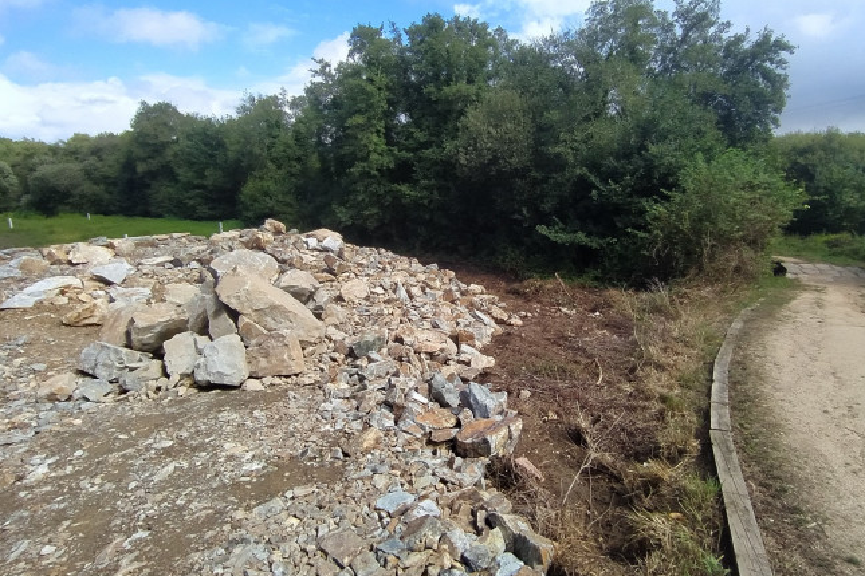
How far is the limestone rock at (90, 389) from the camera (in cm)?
491.8
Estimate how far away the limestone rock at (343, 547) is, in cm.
300.0
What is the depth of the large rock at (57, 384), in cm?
489.1
